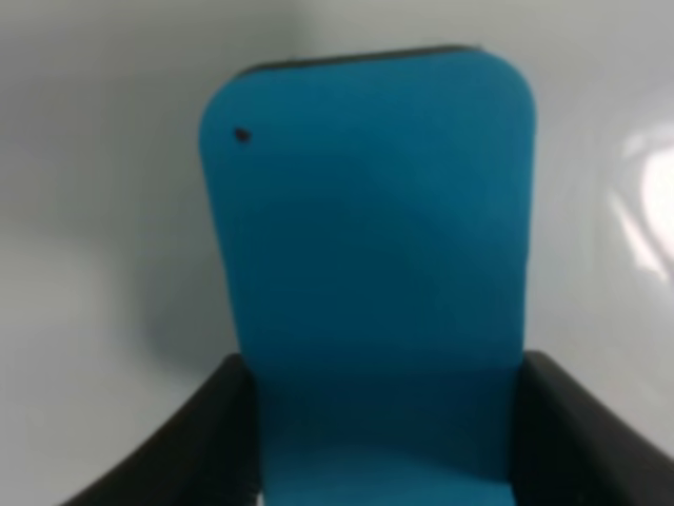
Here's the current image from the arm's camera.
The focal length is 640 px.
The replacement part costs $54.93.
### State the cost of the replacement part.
The replacement part costs $54.93.

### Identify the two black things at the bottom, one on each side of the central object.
Gripper fingers

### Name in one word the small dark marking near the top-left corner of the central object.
Dot

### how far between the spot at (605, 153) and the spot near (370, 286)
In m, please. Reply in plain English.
Around 0.068 m.

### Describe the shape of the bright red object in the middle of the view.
It's blue, not red.

